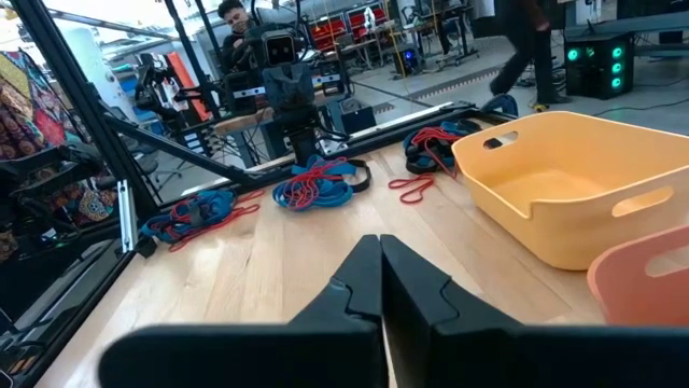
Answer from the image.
Operator: At what distance from the camera does the spot at pixel <90, 274> appear?
Robot: 580 millimeters
Operator: Give me the range from the camera to the orange plastic basket at <646, 282>.
Robot: 205 millimeters
Operator: Of the spot at pixel <65, 348> and the spot at pixel <506, 310>, which sits deeper in the scene?
Robot: The spot at pixel <65, 348>
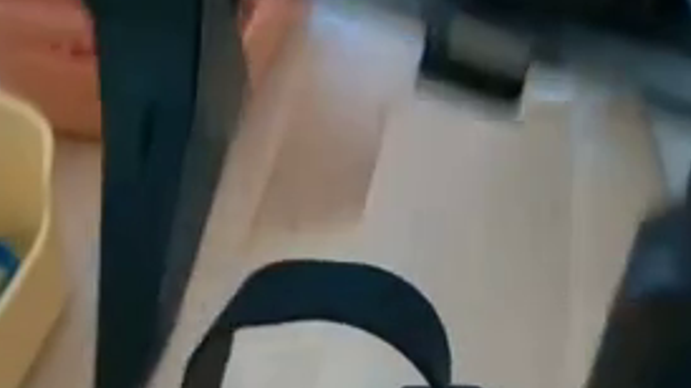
Operator: At what distance from the camera does the spot at pixel <424, 147> appear?
Robot: 401 millimeters
Operator: Give me the range from the camera to the spot at pixel <122, 1>.
Robot: 122 millimeters
Operator: Of the spot at pixel <255, 61> and the spot at pixel <23, 255>, which sits deeper in the scene?
Robot: The spot at pixel <255, 61>
